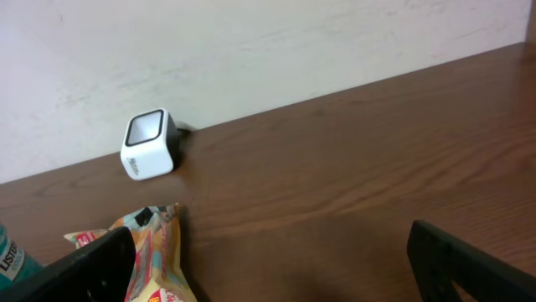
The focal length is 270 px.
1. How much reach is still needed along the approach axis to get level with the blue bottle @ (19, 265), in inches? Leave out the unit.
5.1
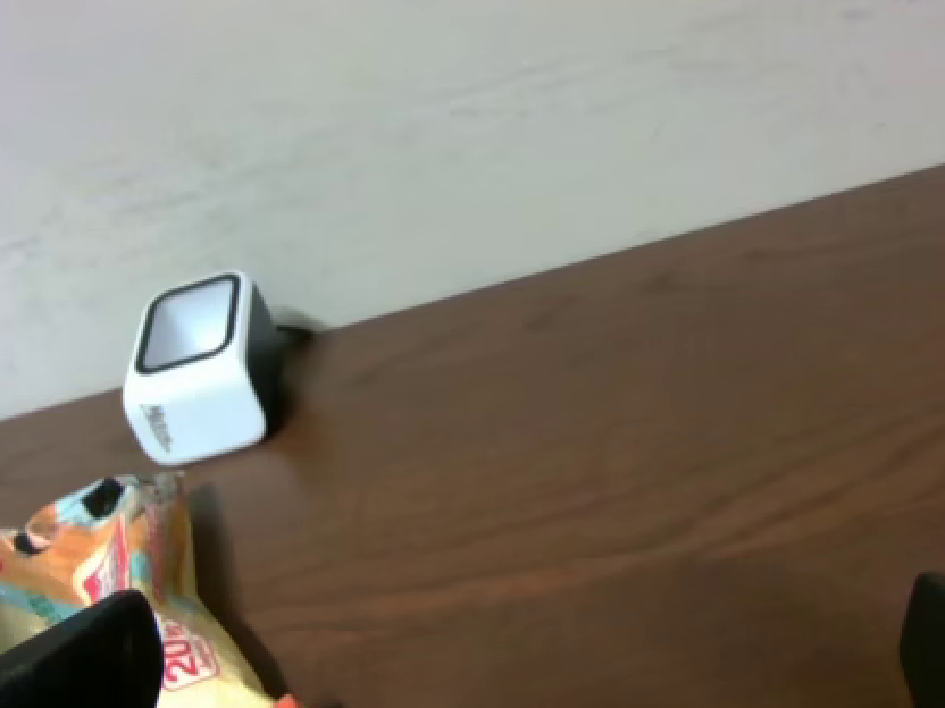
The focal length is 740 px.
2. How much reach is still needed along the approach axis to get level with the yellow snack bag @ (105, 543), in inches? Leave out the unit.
9.2
